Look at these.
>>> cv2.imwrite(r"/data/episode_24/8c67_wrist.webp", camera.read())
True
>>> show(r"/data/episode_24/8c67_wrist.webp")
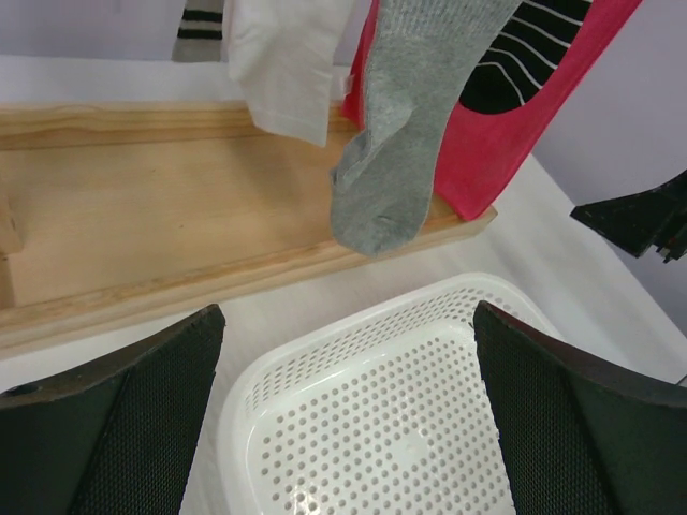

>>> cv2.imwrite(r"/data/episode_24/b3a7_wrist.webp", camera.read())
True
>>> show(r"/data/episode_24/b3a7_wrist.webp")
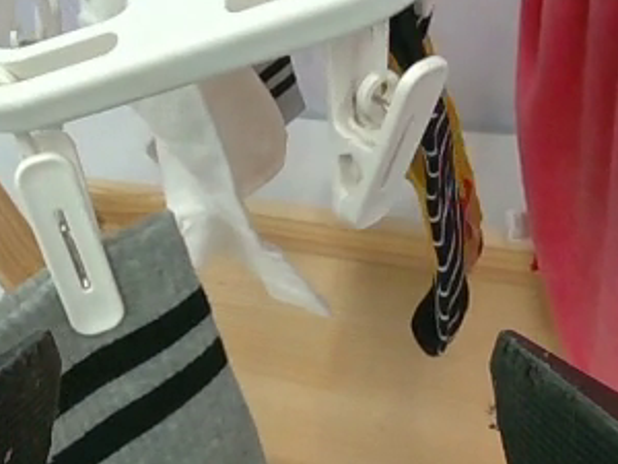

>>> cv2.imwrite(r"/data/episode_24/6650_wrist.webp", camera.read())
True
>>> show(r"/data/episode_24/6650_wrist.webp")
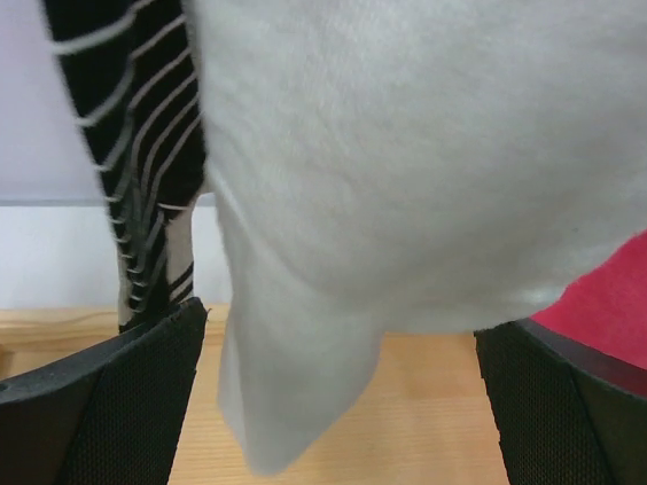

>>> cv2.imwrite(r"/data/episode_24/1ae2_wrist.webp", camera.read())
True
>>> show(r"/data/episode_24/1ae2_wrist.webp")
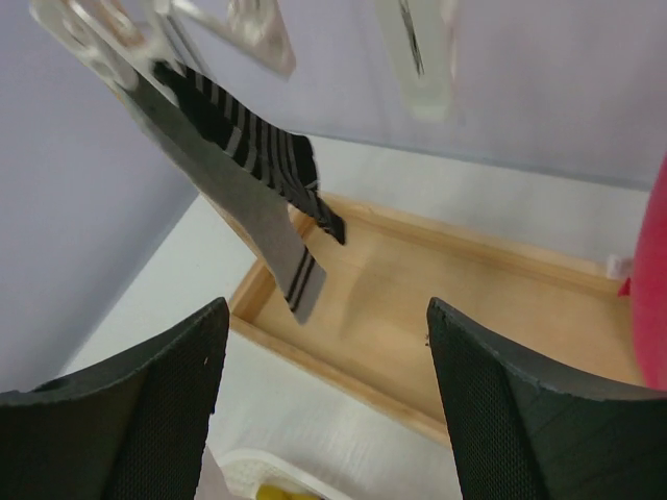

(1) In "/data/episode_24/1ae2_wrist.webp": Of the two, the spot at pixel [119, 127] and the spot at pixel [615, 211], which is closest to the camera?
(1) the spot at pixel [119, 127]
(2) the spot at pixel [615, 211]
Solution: 2
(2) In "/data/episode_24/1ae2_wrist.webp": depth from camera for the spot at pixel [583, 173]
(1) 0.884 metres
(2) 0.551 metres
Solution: 2
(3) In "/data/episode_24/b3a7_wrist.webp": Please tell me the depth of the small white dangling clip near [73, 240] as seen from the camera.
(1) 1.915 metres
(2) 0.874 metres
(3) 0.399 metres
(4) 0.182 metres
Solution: 4
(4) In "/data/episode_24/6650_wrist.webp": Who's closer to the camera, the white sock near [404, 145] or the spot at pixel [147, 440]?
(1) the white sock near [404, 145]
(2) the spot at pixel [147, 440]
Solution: 1
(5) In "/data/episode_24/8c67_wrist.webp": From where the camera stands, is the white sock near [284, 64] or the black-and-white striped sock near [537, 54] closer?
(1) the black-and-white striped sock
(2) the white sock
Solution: 1
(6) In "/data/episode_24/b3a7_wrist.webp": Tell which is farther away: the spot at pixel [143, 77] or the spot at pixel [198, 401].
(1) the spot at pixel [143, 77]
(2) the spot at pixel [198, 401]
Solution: 2
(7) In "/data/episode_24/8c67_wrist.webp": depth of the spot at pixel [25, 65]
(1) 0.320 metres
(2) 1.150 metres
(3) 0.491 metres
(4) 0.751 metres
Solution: 3
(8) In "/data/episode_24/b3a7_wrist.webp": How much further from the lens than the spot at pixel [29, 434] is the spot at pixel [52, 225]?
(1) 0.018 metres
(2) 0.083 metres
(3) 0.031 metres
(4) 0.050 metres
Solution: 4
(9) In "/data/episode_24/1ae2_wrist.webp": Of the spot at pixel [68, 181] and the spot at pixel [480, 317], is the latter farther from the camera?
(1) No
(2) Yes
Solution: 1
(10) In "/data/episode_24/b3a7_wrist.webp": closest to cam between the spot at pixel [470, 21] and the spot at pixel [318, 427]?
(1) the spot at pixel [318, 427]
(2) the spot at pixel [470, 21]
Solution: 1
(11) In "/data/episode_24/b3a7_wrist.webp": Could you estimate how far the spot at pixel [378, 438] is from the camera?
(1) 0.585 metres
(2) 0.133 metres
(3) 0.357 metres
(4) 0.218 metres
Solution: 1
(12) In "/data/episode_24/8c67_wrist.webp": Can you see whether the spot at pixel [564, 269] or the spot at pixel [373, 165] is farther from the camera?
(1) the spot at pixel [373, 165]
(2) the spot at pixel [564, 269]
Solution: 2
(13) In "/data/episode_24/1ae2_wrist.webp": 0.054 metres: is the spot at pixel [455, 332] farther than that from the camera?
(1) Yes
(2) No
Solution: 1
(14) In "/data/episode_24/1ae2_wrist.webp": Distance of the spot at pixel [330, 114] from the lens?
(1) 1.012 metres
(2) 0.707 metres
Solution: 2
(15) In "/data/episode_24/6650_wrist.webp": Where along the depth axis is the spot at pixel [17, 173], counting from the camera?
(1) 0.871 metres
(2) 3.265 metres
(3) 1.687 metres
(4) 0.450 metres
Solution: 4
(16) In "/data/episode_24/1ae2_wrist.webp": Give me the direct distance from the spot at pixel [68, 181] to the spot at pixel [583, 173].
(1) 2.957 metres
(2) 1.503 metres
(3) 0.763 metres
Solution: 3
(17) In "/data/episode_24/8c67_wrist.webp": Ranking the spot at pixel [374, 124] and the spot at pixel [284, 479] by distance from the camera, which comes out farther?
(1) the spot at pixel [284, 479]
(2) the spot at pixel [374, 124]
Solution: 1
